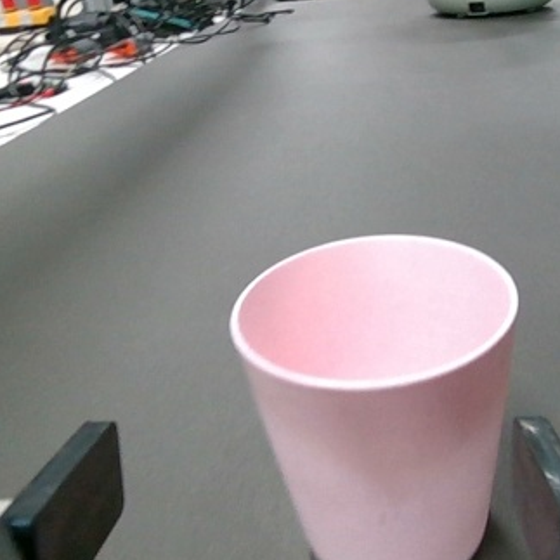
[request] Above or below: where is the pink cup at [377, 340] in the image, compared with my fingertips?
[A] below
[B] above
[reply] B
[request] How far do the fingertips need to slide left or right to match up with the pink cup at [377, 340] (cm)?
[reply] 1.4 cm right
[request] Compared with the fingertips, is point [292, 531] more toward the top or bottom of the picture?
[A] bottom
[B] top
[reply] A
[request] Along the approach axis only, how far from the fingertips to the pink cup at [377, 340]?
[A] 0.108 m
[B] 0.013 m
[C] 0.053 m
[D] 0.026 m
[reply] C
